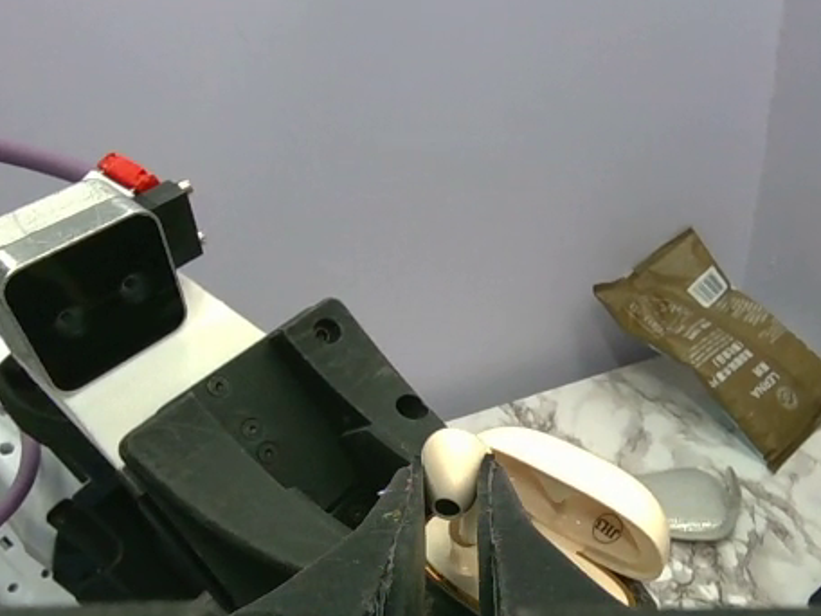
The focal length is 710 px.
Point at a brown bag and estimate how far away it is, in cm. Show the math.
Pixel: (677, 301)
Edges: (642, 263), (814, 427)
Size in the image = sqrt((814 - 642)^2 + (427 - 263)^2) = 238 px
True size ≈ 27.2 cm
Depth = focal length * true size / size in the image = 710 * 27.2 / 238 = 81.1 cm
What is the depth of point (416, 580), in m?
0.115
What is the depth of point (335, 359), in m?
0.199
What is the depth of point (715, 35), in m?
0.745
